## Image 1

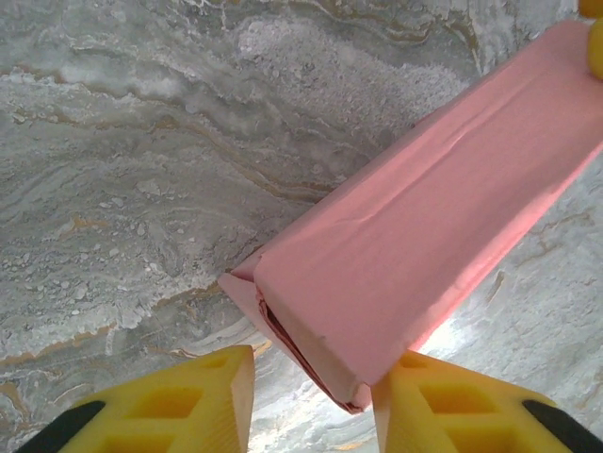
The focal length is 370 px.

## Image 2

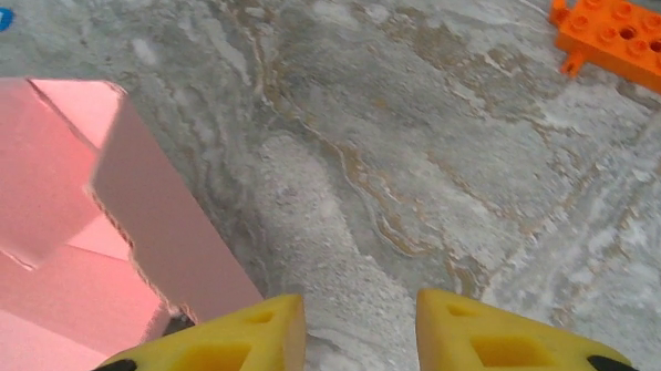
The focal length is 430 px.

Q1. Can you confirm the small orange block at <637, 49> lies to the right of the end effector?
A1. yes

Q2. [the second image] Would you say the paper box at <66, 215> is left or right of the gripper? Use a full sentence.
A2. The paper box at <66, 215> is positioned to the gripper's left.

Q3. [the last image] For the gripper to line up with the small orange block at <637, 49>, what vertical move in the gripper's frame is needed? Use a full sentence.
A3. In the gripper frame, the small orange block at <637, 49>'s up/down displacement from the approach line is 2.2cm up.

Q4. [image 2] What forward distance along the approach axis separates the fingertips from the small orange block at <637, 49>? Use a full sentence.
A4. Along the gripper's pointing direction, the small orange block at <637, 49> lies ahead of the fingertips by 16.0cm.

